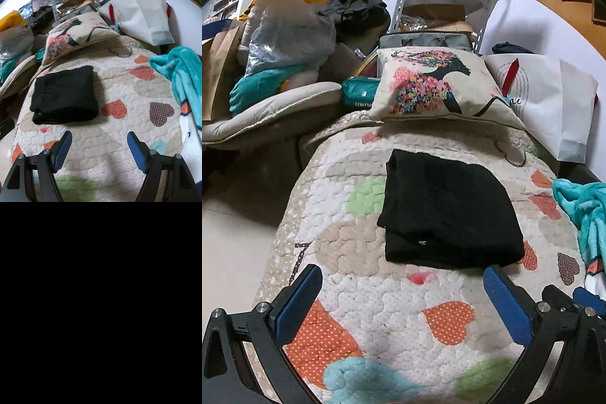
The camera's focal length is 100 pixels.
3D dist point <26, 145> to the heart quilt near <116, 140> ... 24.0 cm
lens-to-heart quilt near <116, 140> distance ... 18.4 cm
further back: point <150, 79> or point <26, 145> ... Point <150, 79>
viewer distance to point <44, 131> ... 20.7 cm
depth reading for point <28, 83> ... 47.6 cm
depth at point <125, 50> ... 41.7 cm
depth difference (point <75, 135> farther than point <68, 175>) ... 6.4 cm
